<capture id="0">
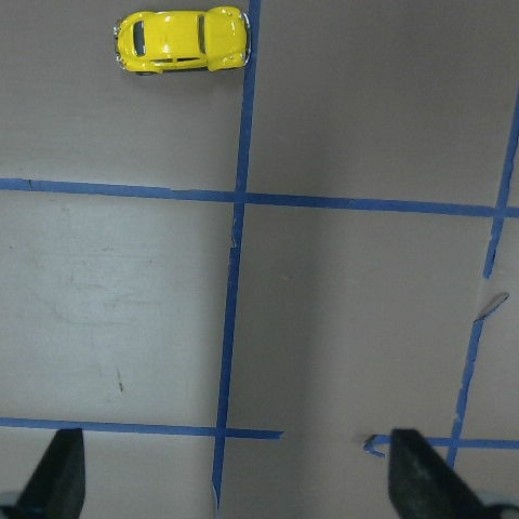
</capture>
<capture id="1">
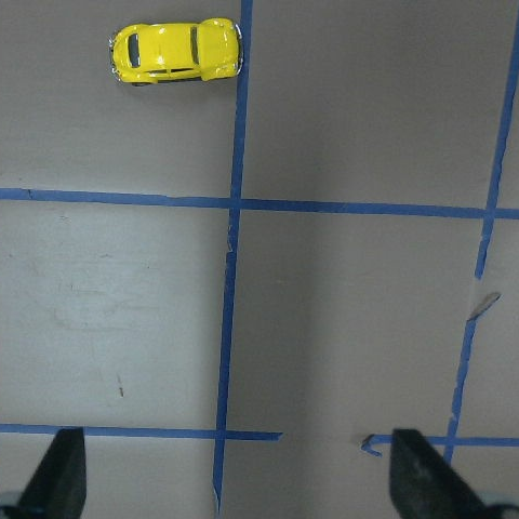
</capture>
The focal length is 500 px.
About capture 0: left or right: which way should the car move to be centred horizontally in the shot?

right

